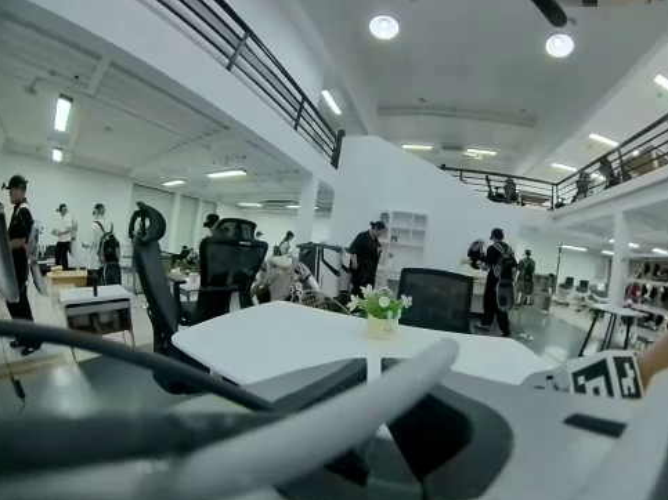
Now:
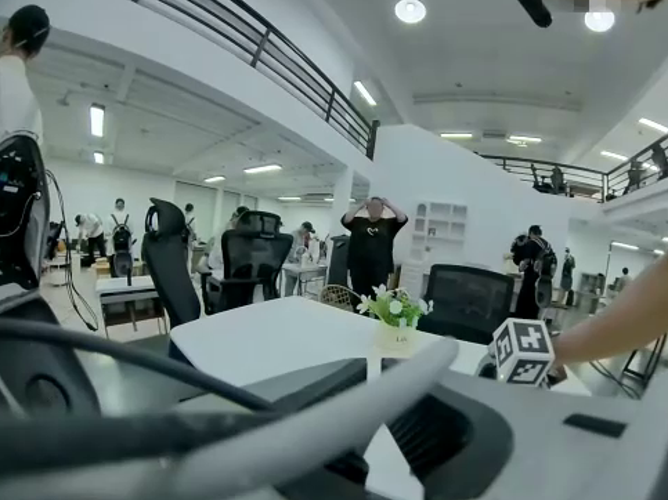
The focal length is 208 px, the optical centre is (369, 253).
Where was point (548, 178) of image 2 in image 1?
[501, 189]
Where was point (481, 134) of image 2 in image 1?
[440, 147]
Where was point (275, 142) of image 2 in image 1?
[242, 148]
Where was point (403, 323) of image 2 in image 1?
[390, 316]
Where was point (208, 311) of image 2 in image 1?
[182, 321]
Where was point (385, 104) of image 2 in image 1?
[350, 114]
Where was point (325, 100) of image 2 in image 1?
[295, 108]
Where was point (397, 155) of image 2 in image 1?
[361, 164]
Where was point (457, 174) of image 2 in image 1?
[417, 185]
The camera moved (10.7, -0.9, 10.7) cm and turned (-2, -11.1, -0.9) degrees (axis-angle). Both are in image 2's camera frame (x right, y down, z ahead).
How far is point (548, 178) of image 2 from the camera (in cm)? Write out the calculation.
In image 1: (501, 189)
Lens distortion: too large to triangulate
Depth by eye ≈ 432.8 cm
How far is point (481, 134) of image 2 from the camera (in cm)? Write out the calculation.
In image 1: (440, 147)
Lens distortion: too large to triangulate
Depth by eye ≈ 613.2 cm
